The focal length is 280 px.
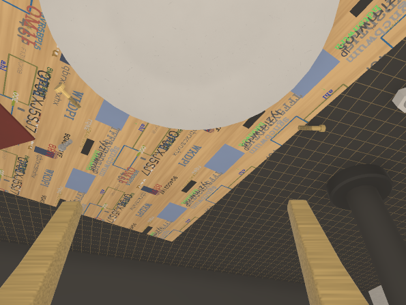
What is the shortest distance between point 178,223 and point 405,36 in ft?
1.420

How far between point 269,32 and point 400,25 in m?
0.126

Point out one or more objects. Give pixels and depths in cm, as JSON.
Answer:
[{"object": "bolt", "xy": [66, 94], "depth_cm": 32.2}, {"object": "plate", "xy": [190, 46], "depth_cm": 28.4}]

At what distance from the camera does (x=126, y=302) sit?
58.6 centimetres

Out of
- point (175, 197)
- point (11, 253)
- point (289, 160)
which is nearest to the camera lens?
point (289, 160)

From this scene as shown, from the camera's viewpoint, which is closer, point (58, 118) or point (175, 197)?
point (58, 118)

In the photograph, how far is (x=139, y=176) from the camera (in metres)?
0.436

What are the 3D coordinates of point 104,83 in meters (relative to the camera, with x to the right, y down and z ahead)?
(-0.108, -0.075, 0.306)

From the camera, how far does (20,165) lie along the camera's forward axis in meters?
0.420

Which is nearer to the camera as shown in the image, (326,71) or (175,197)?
(326,71)

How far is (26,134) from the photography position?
0.373 meters

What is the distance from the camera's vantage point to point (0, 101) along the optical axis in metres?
0.339

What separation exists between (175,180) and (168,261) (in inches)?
11.77

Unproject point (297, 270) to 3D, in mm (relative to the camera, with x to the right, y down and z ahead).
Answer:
(228, 283, 680)

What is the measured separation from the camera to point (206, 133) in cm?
37.2

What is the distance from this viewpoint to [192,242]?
0.587 metres

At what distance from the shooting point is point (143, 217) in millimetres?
517

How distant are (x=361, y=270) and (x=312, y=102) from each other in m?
0.542
